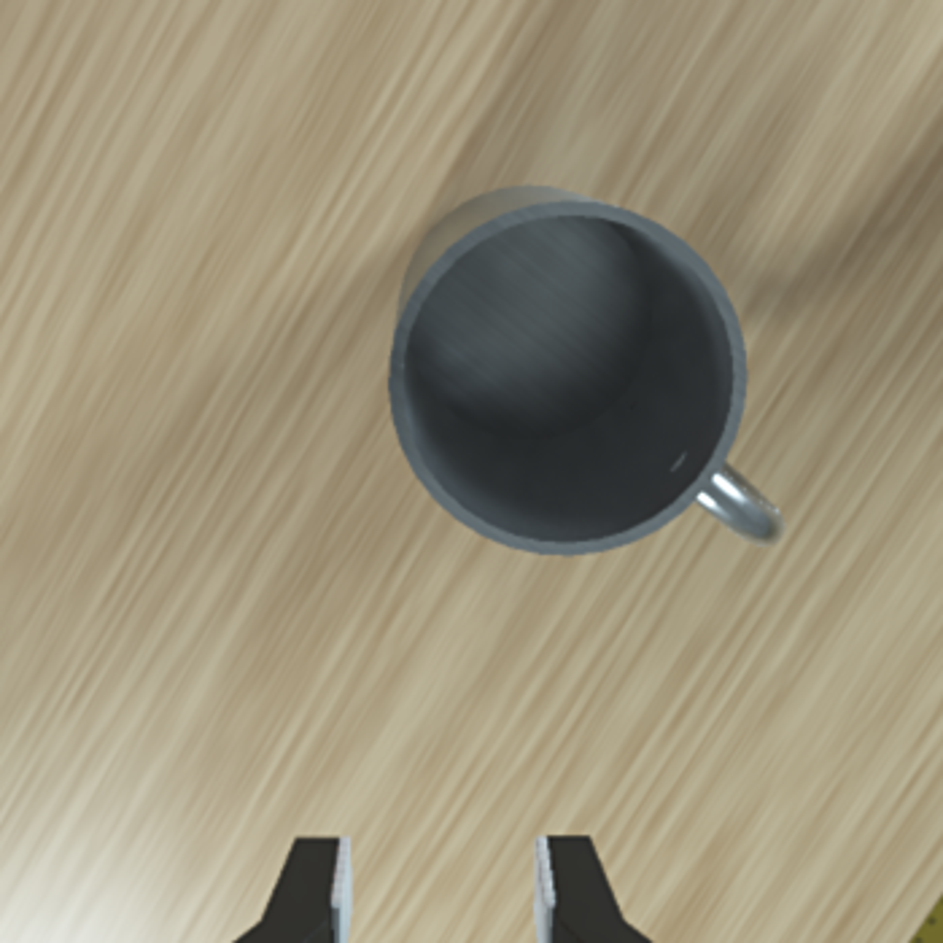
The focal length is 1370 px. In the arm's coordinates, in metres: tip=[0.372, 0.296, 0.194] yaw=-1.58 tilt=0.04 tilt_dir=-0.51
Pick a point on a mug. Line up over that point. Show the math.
Mug: pixel (569, 375)
Where the gripper would land: (430, 440)
Error right in the image ~ 0.041 m
Error up in the image ~ 0.020 m
Image right, in the arm's axes = (cos(yaw), sin(yaw)) = (cos(-1.58), sin(-1.58)) = (-0.009, -1.000)
Image up, in the arm's axes = (-sin(yaw), cos(yaw)) = (1.000, -0.009)
Move = error right * image right + error up * image up = 0.041 * (-0.009, -1.000) + 0.020 * (1.000, -0.009) = (0.020, -0.041) m
New position = tip + move = (0.372, 0.296) + (0.020, -0.041) = (0.392, 0.255) m
Length of the move = sqrt(0.020**2 + (-0.041)**2) = 0.046 m
Lined up already (within 0.02 m)? 0.046 >= 0.02, so no
